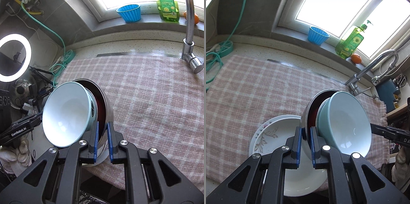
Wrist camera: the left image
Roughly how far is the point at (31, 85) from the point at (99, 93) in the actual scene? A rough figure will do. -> 0.51 m
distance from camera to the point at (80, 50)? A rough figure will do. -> 0.57 m
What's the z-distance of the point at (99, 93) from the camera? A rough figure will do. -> 0.15 m
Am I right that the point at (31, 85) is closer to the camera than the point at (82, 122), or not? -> No
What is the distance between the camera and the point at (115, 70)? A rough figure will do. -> 0.33 m
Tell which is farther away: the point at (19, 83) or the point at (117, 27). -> The point at (19, 83)
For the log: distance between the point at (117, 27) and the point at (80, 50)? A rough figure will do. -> 0.30 m
